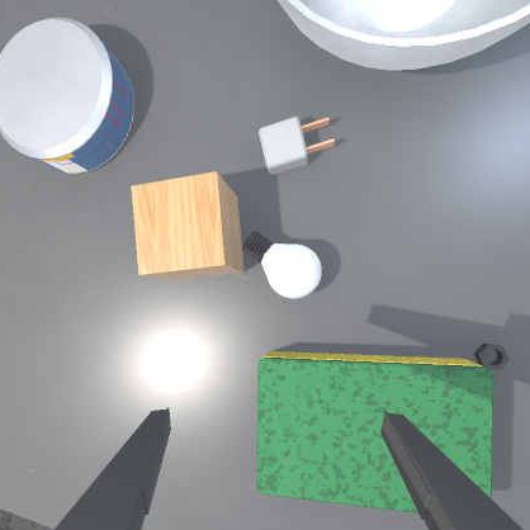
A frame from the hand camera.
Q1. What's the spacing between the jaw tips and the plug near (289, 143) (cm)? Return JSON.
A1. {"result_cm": 16.0}

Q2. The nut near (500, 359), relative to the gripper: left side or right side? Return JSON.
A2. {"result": "right"}

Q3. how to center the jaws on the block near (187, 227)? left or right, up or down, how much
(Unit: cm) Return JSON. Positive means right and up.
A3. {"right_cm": -3.9, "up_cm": 3.8}

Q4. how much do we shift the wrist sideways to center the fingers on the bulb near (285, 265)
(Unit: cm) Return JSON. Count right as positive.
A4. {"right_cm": 1.2}

